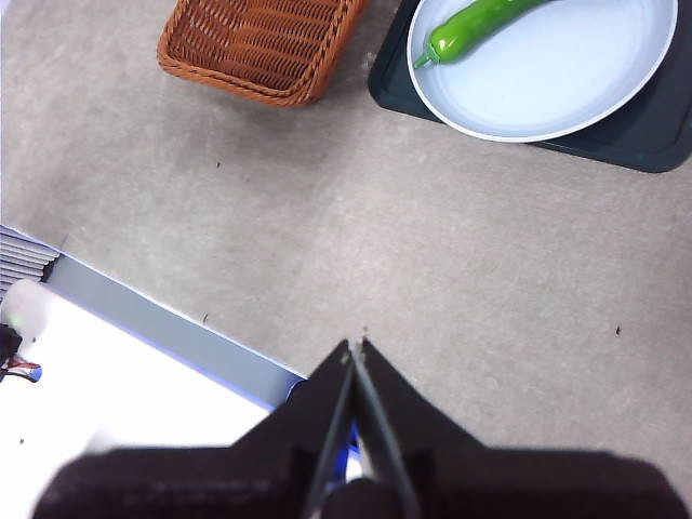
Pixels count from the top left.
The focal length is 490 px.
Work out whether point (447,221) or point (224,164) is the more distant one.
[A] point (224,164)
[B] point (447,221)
[A] point (224,164)
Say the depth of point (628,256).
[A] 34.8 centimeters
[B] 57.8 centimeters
[A] 34.8 centimeters
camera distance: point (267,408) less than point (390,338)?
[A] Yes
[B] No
[B] No
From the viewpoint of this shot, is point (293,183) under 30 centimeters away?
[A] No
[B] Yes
[A] No
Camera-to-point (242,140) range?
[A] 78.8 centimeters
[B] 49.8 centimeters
[B] 49.8 centimeters
